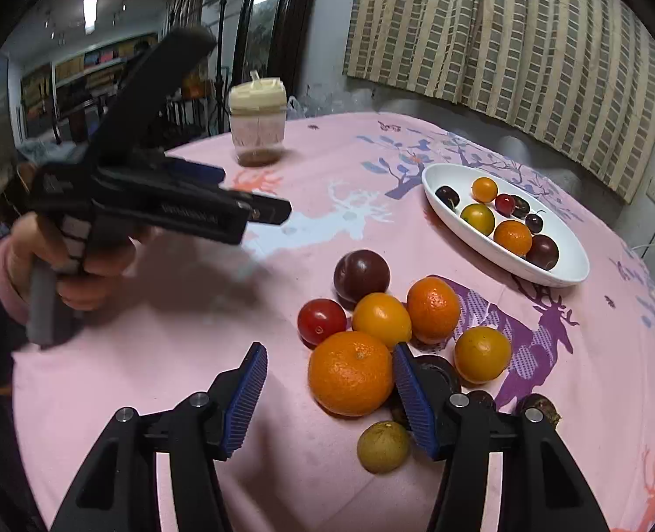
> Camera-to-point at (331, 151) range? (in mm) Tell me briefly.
Close to 410 millimetres.
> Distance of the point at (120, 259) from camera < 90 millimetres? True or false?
False
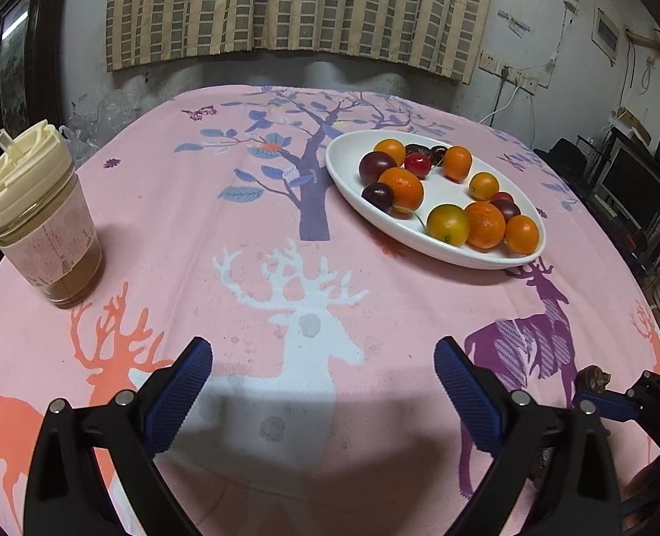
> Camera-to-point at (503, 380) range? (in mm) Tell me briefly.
Close to 153 millimetres.
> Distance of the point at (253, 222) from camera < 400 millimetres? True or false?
True
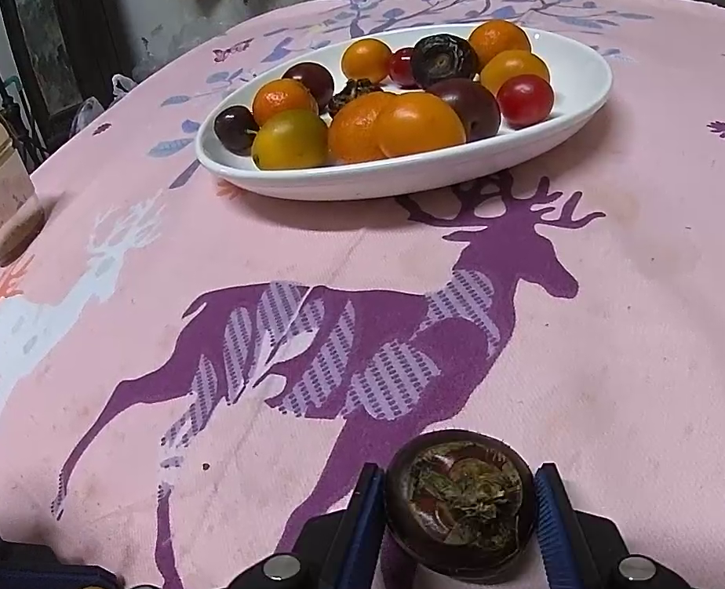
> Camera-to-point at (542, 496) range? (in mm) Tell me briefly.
Close to 99 millimetres.
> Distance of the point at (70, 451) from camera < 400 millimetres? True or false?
True
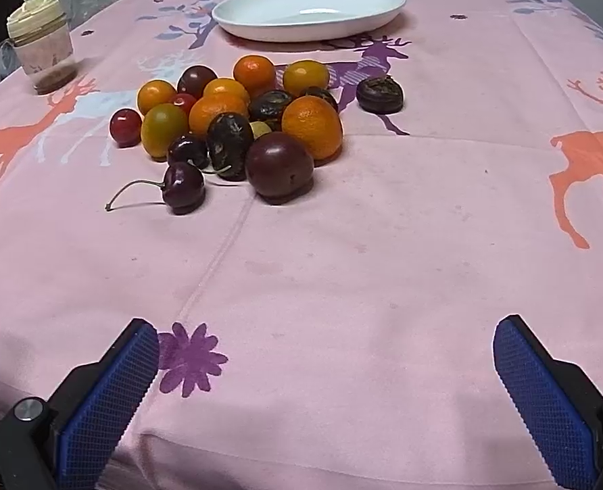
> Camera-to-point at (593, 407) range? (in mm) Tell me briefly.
Close to 64 millimetres.
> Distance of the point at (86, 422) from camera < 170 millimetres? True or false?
True
